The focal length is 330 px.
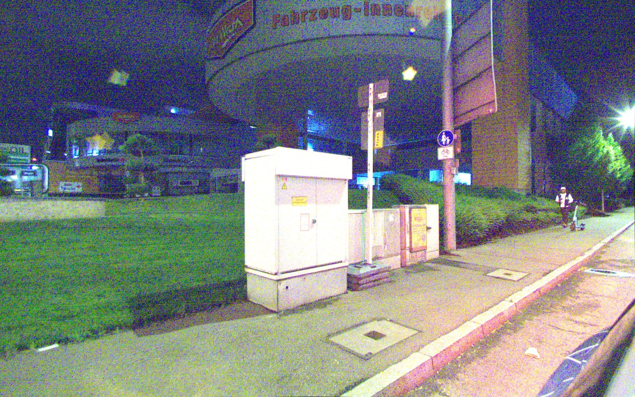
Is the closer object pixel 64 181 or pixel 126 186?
pixel 126 186

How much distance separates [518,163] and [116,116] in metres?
50.0

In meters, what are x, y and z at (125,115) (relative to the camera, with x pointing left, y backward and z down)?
(27.09, -47.27, -10.95)

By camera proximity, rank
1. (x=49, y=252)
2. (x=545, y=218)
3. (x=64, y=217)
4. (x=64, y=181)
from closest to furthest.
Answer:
(x=49, y=252) < (x=64, y=217) < (x=545, y=218) < (x=64, y=181)

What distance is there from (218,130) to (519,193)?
42285mm

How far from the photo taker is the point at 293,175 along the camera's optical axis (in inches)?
160

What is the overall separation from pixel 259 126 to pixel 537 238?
42.9 m

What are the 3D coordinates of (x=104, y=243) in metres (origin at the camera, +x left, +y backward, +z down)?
(3.45, -5.41, 0.77)

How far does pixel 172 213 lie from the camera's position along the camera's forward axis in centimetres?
874

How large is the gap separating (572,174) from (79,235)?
3527 centimetres

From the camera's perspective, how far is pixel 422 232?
6.90m

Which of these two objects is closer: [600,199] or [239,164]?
[600,199]

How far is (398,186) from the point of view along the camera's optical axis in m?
15.2

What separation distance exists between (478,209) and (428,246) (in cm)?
388

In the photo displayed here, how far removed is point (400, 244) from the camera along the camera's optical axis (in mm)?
6324

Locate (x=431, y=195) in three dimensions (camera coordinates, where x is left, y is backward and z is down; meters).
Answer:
(-4.23, -11.76, 0.03)

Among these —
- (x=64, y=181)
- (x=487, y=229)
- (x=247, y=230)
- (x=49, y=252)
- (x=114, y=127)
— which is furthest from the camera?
(x=64, y=181)

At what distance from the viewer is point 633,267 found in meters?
6.85

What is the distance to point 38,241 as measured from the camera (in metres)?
5.07

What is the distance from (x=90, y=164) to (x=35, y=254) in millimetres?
52882

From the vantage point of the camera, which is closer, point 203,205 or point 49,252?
point 49,252

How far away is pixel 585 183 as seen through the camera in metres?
28.4

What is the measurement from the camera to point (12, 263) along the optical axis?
4363 millimetres
